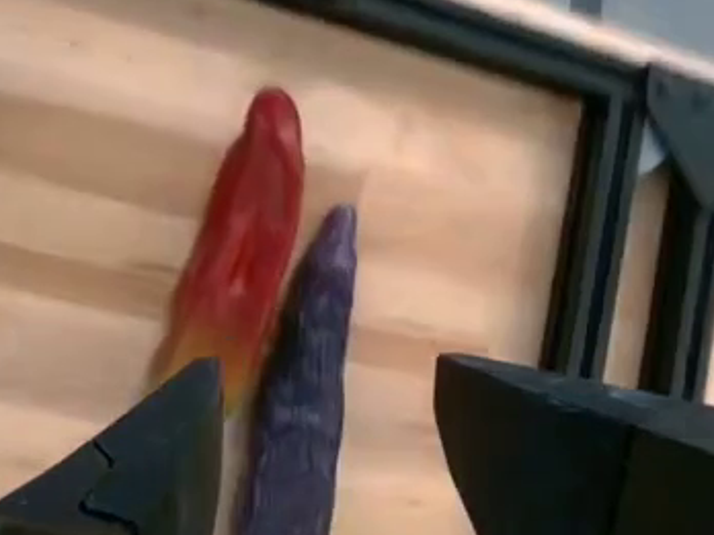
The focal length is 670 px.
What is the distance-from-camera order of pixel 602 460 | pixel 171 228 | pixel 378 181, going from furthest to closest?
1. pixel 378 181
2. pixel 171 228
3. pixel 602 460

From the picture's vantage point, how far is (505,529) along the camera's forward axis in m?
0.086

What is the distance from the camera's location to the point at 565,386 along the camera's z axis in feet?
0.289

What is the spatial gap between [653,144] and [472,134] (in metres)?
0.085

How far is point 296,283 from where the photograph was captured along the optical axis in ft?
0.913

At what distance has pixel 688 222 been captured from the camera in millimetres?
338

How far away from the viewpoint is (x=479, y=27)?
0.308 metres

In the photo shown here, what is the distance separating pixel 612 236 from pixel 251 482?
197 mm

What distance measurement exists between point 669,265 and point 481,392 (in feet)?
0.932

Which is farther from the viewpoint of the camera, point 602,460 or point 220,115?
point 220,115

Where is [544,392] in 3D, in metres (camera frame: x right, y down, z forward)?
(0.022, 0.015, 0.083)

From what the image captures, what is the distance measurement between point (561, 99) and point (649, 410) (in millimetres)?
286

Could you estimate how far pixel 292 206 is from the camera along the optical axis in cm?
25.5

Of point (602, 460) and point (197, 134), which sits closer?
point (602, 460)

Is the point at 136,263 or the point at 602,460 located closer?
the point at 602,460

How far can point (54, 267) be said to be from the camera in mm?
251

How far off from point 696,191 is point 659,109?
0.138 feet

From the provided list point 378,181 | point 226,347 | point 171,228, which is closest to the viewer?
point 226,347

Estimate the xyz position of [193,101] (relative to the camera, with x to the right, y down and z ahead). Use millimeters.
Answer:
(-69, -70, 274)

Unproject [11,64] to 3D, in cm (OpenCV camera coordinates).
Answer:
(-13.7, -8.1, 24.9)

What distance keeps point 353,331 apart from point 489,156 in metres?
0.104

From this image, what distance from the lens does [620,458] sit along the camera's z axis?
67mm

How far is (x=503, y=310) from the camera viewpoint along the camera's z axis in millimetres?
319
